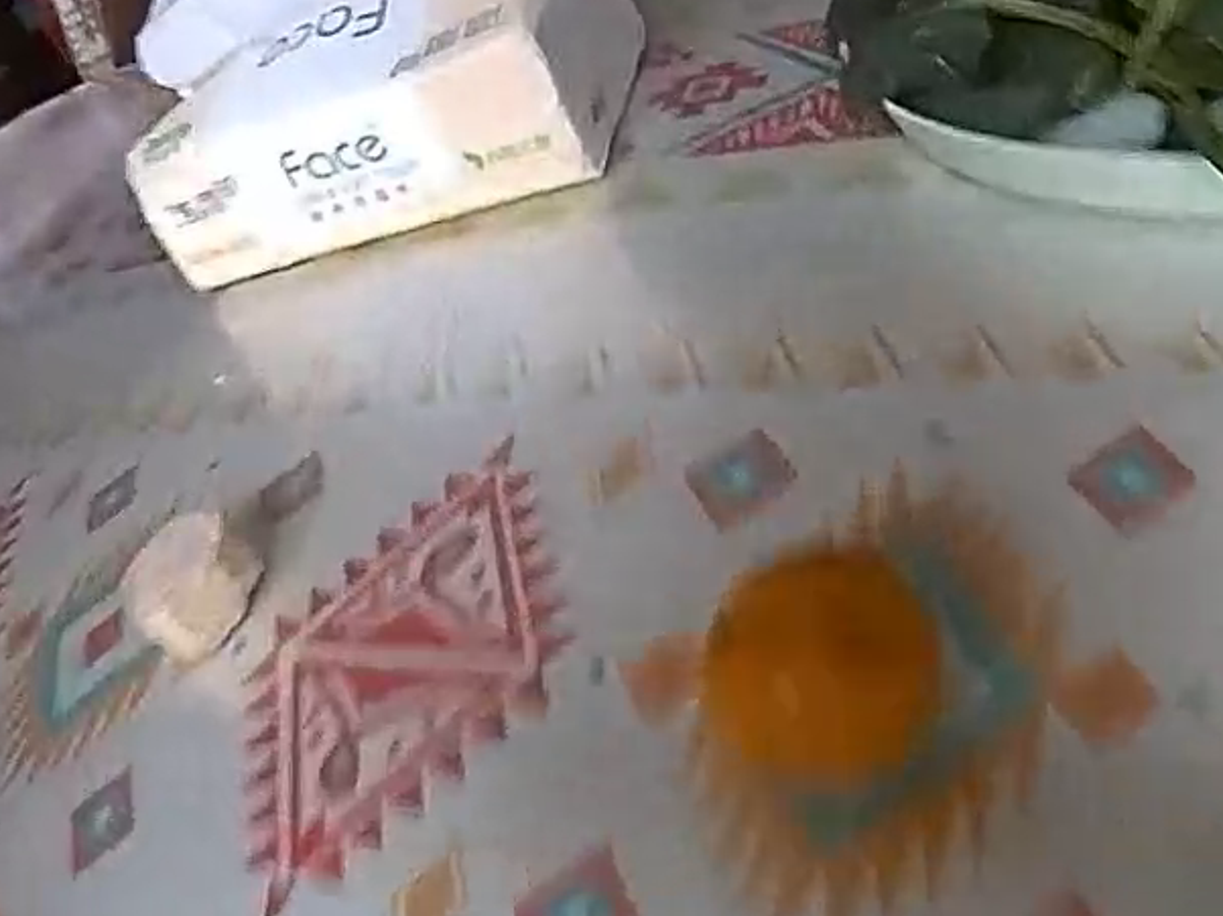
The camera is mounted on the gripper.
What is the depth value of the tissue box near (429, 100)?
28.6 cm.

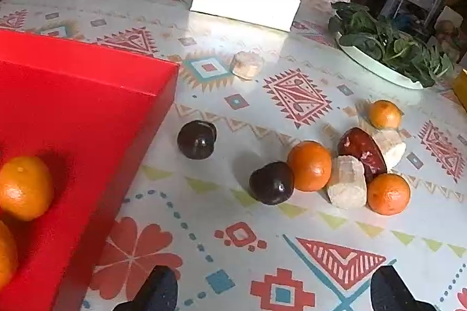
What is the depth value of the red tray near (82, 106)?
20.5 cm.

